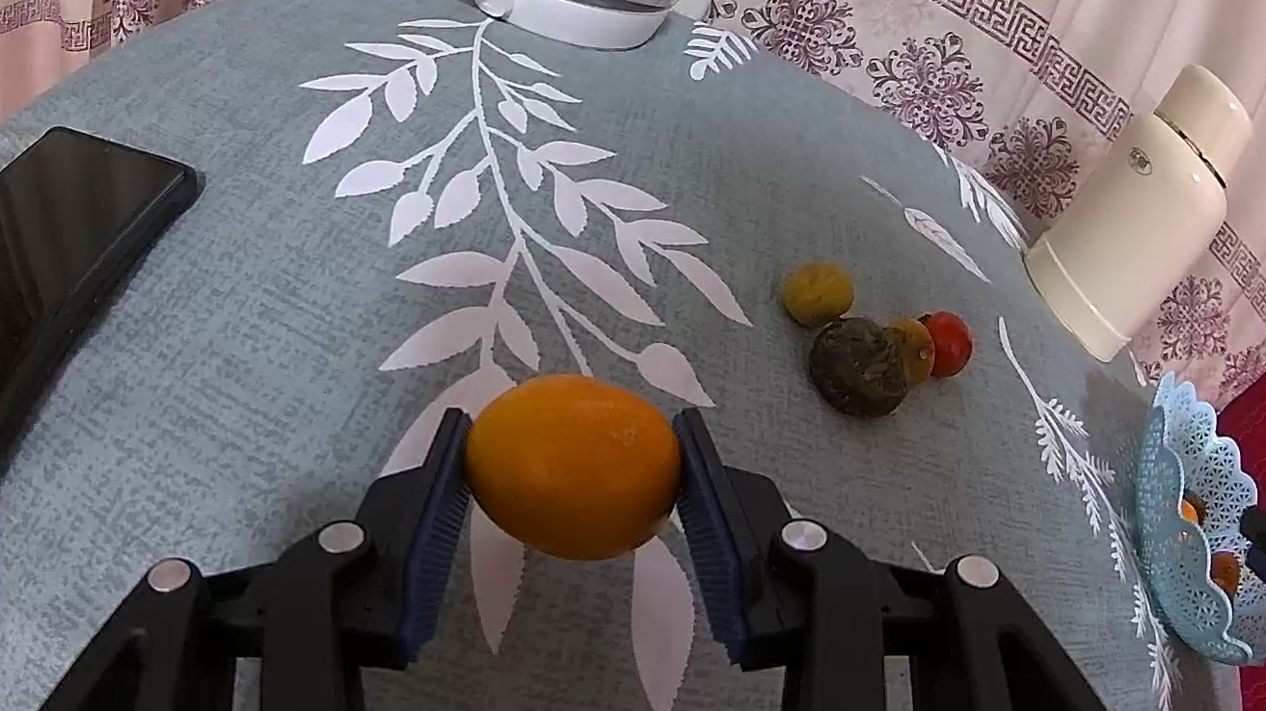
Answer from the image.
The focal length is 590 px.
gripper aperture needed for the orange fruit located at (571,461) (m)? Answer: Approximately 0.039 m
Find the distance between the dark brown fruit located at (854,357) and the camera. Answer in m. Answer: Approximately 0.195 m
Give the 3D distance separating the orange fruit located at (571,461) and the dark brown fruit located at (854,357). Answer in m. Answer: Approximately 0.142 m
